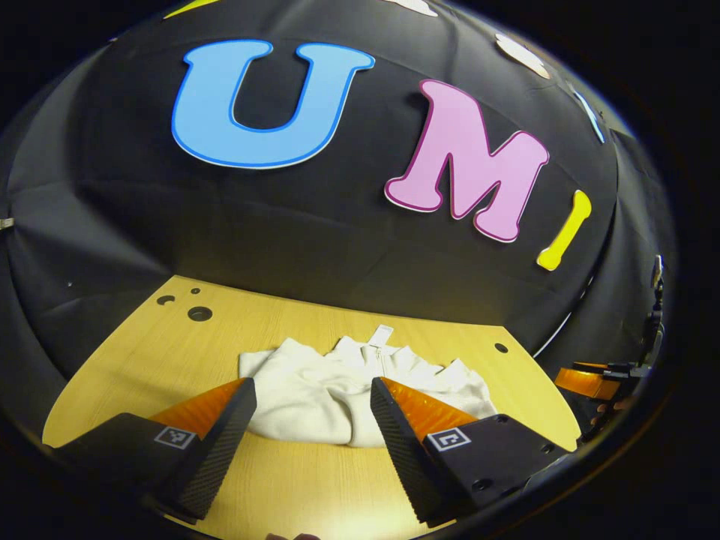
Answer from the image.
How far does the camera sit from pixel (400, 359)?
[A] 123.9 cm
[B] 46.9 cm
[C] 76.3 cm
B
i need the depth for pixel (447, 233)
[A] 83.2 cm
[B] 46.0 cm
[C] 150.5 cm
B
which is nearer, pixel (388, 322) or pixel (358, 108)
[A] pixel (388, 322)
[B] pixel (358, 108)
B
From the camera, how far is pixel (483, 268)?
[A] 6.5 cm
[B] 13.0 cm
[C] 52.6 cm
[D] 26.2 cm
C
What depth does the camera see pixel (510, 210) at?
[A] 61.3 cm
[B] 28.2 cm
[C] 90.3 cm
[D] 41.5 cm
D
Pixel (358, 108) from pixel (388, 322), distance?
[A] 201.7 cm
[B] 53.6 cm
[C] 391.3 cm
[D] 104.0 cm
B
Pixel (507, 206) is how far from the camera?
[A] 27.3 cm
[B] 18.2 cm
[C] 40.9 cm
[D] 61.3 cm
C
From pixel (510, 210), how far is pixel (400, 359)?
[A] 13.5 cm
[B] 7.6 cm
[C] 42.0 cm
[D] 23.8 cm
C
